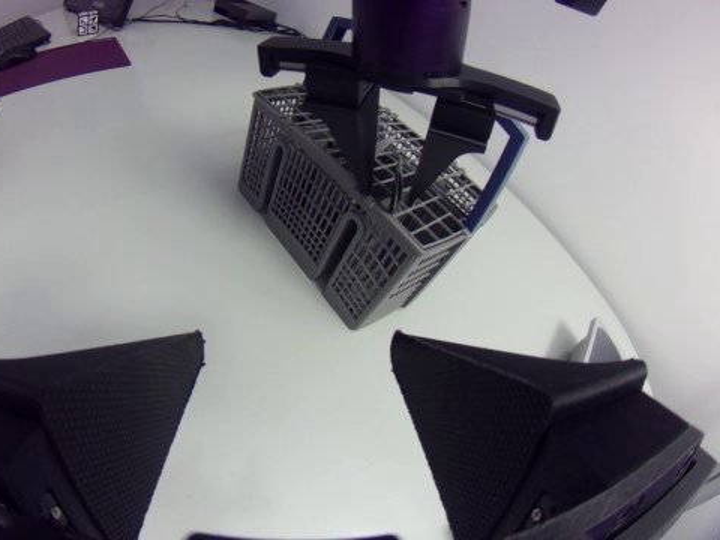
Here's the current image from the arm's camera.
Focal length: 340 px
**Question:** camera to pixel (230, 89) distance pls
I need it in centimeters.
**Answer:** 50.7 cm

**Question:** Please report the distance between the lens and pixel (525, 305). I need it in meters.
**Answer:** 0.447 m

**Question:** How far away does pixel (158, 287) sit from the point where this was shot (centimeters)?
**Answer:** 25.1 cm

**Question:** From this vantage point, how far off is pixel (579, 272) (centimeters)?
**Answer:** 60.5 cm

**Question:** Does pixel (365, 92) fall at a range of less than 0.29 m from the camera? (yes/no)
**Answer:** yes

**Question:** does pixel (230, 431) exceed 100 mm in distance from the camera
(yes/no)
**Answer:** yes

